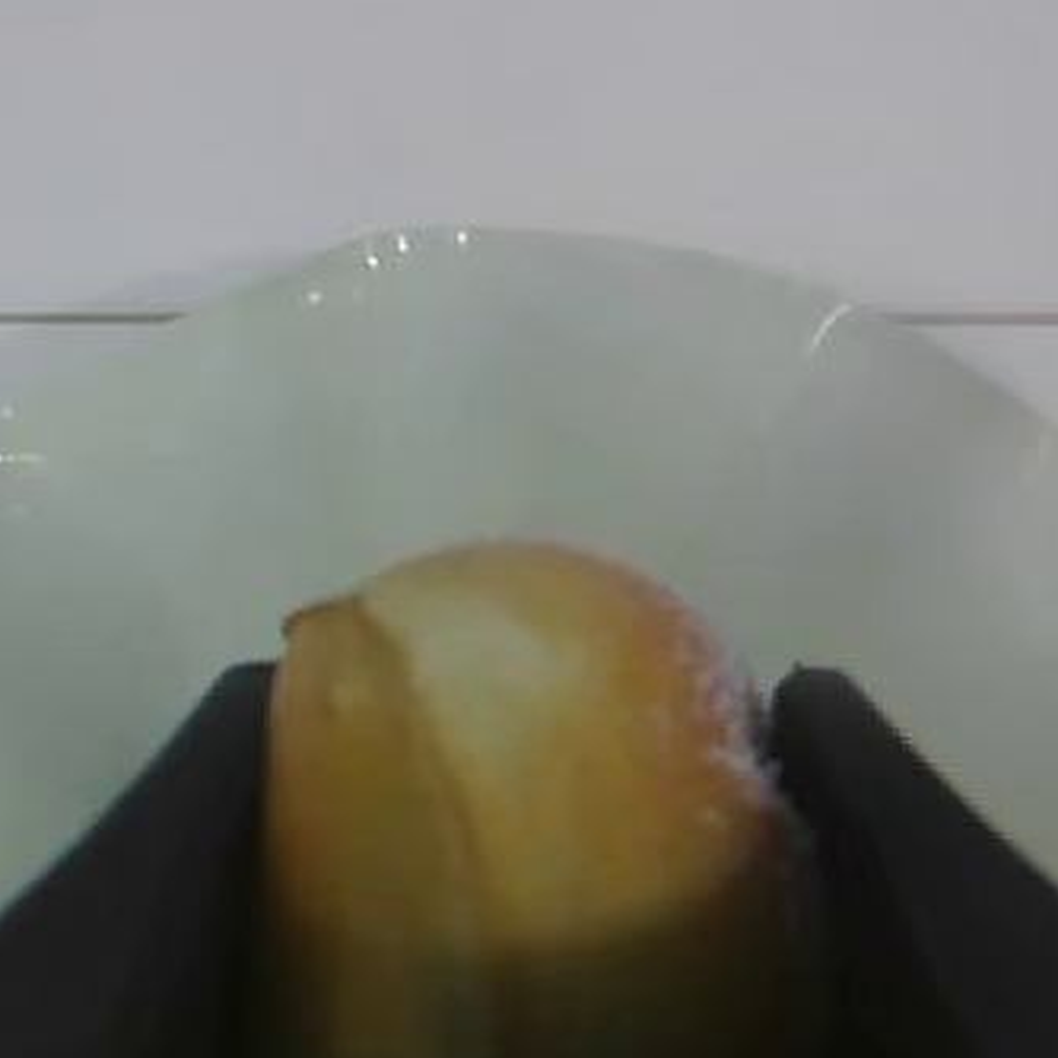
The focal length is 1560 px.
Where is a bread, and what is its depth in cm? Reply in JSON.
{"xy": [538, 954], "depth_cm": 8.3}
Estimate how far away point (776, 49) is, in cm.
37.9
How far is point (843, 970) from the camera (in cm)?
9.5
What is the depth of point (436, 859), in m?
0.084
